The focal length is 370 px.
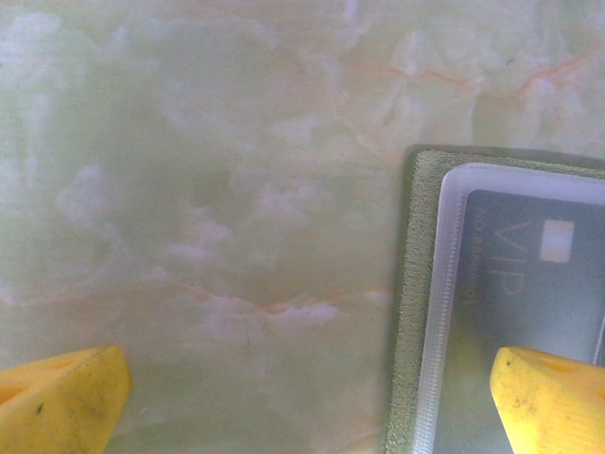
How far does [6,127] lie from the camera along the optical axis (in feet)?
0.292

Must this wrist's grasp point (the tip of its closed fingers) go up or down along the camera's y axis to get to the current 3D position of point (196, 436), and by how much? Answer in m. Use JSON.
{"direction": "down", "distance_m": 0.025}

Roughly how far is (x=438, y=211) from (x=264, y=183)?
4.7 cm

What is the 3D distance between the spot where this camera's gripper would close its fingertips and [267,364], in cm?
1.3

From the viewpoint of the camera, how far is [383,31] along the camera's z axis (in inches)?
3.93

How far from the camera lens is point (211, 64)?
0.094 meters

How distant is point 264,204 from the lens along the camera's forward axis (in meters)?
0.097

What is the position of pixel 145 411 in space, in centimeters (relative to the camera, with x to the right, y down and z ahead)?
(-4.1, 4.8, 9.5)

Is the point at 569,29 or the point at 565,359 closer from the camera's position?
the point at 565,359

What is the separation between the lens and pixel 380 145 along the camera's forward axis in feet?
0.330

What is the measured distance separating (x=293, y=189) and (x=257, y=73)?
31 millimetres

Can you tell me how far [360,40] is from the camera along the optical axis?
0.099 metres

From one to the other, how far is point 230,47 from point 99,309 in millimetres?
74

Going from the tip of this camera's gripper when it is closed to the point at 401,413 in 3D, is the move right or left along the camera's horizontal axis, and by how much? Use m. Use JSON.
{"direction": "right", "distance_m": 0.027}

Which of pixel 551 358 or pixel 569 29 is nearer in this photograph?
pixel 551 358

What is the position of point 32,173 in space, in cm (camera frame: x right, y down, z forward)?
(-6.6, -1.3, 9.0)

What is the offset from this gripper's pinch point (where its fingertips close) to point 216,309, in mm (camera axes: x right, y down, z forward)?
(-24, -8, 1)

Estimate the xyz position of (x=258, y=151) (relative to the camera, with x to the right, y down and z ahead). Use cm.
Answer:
(-1.1, -1.9, 9.7)

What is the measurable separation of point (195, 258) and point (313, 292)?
0.032 metres

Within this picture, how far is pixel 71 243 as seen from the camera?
3.60 inches

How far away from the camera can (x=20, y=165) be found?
89 millimetres

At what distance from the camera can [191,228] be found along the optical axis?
0.311 ft
